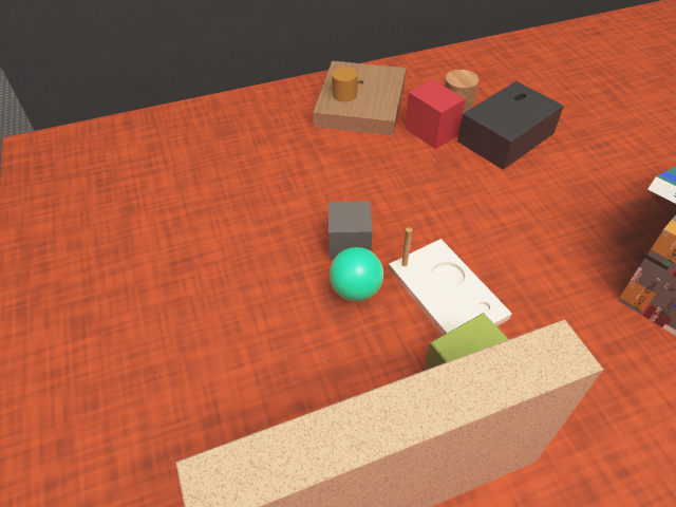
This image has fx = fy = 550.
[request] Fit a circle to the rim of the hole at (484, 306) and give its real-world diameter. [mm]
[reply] 10 millimetres
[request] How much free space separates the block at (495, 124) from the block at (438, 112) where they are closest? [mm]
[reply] 6 millimetres
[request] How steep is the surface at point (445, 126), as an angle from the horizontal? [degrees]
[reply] 90 deg
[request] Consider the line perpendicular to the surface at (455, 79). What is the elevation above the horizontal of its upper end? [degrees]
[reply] 89 deg
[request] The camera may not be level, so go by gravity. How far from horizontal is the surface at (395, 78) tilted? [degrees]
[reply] 0 deg
